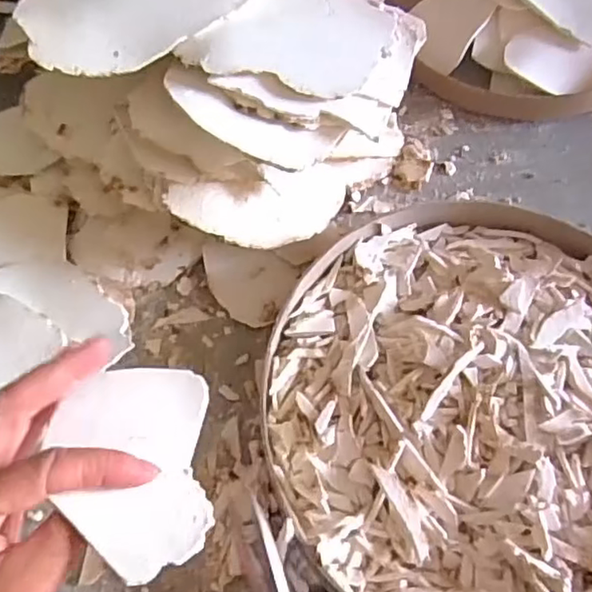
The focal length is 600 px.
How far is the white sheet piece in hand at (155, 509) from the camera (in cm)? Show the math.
Edges: (129, 368), (129, 586)
Real size ≈ 10.0 cm
Apparent size = 586 - 368 = 218 px
Distance from the camera = focal length · real size / apparent size = 600 · 10.0 / 218 = 27.5 cm
